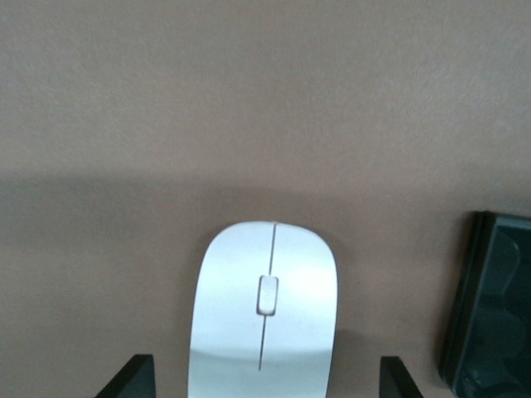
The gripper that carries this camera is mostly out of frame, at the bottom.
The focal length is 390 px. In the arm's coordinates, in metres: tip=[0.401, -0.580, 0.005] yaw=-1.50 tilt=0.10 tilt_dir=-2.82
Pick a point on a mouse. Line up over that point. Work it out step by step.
Mouse: at (264, 349)
Spot straight below the gripper: (267, 379)
Error right in the image ≈ 0.000 m
Error up in the image ≈ 0.018 m
Image right, in the arm's axes = (cos(yaw), sin(yaw)) = (cos(-1.50), sin(-1.50)) = (0.071, -0.997)
Image up, in the arm's axes = (-sin(yaw), cos(yaw)) = (0.997, 0.071)
Move = error right × image right + error up × image up = 0.000 × (0.071, -0.997) + 0.018 × (0.997, 0.071) = (0.018, 0.001) m
Goal = tip + move = (0.401, -0.580) + (0.018, 0.001) = (0.419, -0.579) m
Distance to move = √(0.018² + 0.001²) = 0.018 m
Lined up already (within 0.02 m)? 0.018 < 0.02, so yes
